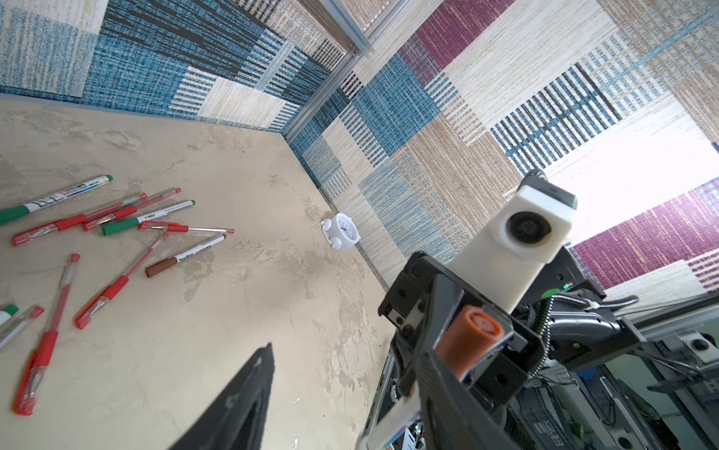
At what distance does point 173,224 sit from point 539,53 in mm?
862

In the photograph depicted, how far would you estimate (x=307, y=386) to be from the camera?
0.440 meters

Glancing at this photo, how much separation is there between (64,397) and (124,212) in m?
0.211

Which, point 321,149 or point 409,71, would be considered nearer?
point 409,71

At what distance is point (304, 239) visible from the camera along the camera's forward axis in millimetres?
658

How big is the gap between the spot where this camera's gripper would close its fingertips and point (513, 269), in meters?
0.135

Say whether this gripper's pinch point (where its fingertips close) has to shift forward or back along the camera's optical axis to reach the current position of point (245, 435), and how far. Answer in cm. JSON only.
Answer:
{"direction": "back", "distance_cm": 3.4}

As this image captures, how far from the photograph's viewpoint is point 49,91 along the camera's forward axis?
0.388m

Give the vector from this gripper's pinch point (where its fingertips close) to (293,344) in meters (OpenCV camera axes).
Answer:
(-0.095, 0.168, 0.371)

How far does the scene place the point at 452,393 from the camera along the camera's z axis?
0.074 meters

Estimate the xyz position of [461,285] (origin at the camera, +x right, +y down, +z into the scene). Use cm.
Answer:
(8.1, 4.4, 17.5)

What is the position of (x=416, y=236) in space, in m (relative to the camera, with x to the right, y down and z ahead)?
(0.232, 0.059, 0.818)

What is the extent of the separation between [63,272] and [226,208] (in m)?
0.255

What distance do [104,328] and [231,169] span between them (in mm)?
378

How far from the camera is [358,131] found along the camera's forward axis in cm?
83.4

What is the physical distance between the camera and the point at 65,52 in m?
0.365

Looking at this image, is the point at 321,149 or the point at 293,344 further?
the point at 321,149

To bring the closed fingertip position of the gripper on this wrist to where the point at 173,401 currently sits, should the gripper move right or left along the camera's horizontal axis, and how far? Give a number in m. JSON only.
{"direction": "left", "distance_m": 0.204}

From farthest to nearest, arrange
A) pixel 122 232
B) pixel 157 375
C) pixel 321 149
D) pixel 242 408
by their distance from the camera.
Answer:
1. pixel 321 149
2. pixel 122 232
3. pixel 157 375
4. pixel 242 408

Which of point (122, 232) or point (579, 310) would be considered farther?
point (579, 310)

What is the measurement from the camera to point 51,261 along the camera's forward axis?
0.285 m

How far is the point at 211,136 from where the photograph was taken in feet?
1.975

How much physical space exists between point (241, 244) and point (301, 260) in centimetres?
15.1

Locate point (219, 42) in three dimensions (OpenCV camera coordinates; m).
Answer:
(-0.252, -0.328, 0.505)

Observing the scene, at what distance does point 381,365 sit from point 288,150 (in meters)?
0.658

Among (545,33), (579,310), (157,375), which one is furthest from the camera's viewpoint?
(545,33)

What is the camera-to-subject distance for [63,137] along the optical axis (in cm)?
36.2
